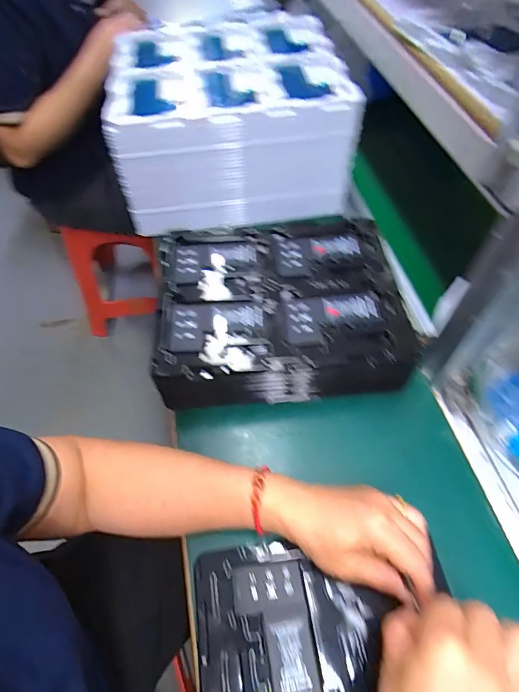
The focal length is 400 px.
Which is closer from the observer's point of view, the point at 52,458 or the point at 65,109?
the point at 52,458

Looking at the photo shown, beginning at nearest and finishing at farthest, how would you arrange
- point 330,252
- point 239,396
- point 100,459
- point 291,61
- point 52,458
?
point 52,458 → point 100,459 → point 239,396 → point 330,252 → point 291,61

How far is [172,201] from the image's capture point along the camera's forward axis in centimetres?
57.9

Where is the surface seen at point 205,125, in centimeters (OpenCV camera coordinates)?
(-6.6, -27.2, 49.2)

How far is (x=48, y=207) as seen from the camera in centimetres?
97.2

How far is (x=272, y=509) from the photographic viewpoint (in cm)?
33.5

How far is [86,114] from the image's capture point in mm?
737

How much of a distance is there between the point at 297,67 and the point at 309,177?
153 mm

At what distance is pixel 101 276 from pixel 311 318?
1.394m

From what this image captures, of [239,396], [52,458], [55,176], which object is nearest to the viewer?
[52,458]

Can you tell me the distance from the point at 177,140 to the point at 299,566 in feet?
1.629

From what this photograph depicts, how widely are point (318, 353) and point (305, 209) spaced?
0.296m

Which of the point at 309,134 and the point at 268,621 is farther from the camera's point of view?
the point at 309,134

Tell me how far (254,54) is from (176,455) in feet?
1.911

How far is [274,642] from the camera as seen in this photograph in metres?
0.342

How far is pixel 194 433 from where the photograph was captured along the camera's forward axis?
474mm

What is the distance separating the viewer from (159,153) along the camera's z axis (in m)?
0.515

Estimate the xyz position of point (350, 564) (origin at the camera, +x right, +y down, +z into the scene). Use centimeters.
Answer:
(7.3, 17.5, 32.8)

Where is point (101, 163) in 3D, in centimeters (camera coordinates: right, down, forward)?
(-34.6, -39.9, 86.9)

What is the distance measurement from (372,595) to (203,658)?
155 millimetres

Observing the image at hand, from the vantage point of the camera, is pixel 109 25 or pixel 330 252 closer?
pixel 330 252

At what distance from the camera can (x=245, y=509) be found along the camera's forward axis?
35.2 cm

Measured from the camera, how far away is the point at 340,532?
1.056 ft
